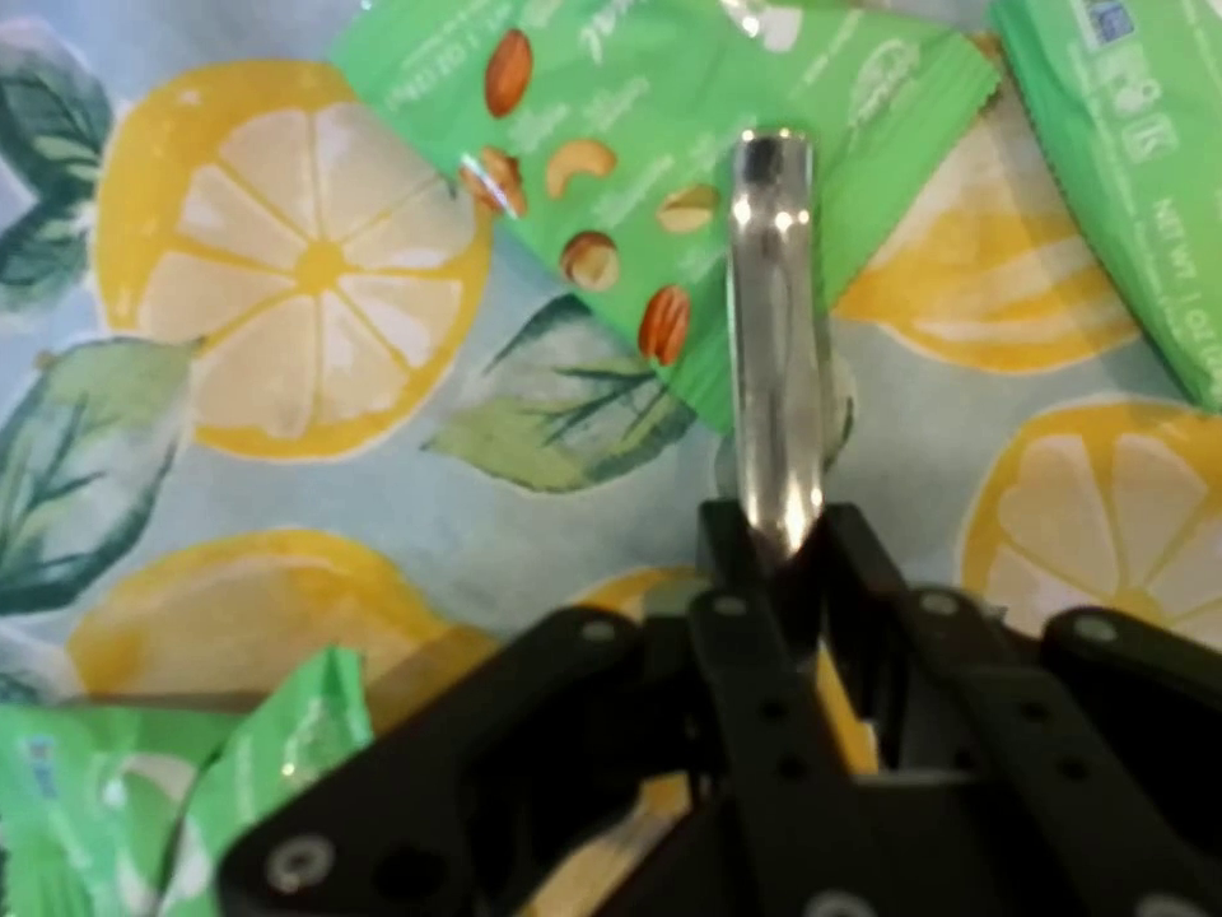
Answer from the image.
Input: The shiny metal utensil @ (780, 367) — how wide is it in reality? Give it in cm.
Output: 1.6 centimeters
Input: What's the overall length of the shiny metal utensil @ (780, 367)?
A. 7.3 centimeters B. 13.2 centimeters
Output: A
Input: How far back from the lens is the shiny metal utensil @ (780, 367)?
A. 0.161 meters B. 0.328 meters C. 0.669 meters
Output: A
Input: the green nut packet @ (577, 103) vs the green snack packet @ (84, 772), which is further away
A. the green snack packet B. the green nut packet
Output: B
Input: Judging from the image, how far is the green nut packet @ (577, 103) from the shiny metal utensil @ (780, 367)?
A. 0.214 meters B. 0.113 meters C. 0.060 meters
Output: C
